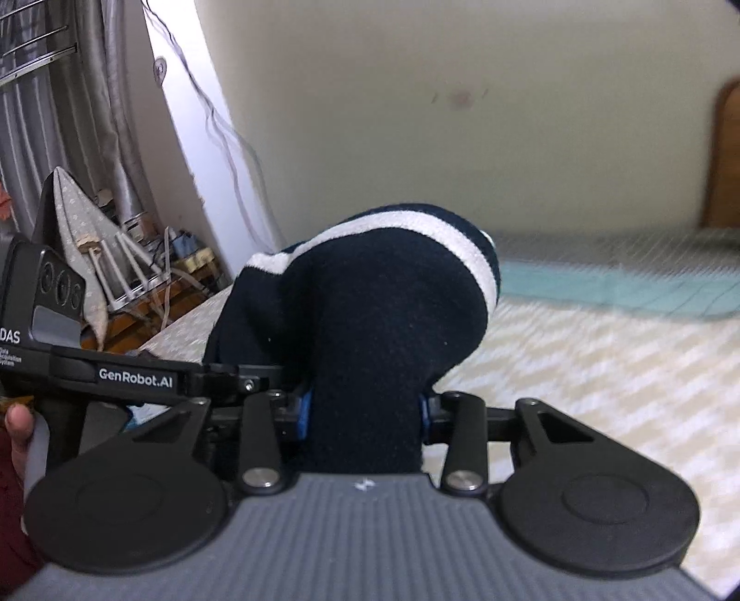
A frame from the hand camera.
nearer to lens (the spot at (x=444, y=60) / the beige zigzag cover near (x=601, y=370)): the beige zigzag cover near (x=601, y=370)
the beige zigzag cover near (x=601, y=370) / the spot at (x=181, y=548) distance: 20.9 cm
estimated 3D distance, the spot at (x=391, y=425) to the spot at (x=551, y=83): 40.0 cm
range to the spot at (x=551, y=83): 28.9 cm
